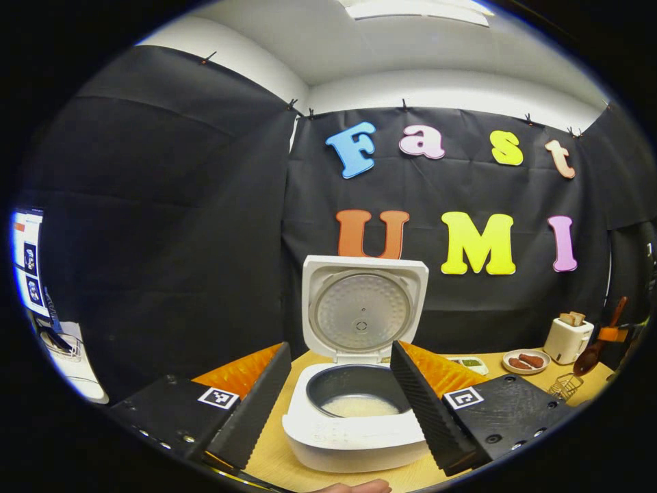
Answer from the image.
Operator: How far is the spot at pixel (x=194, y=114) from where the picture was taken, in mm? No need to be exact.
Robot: Approximately 592 mm
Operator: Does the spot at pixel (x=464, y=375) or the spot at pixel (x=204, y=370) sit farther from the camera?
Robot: The spot at pixel (x=204, y=370)
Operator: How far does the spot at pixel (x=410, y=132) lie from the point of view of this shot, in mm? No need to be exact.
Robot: Approximately 895 mm
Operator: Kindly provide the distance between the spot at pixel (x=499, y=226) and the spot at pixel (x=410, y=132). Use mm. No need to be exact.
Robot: Approximately 670 mm
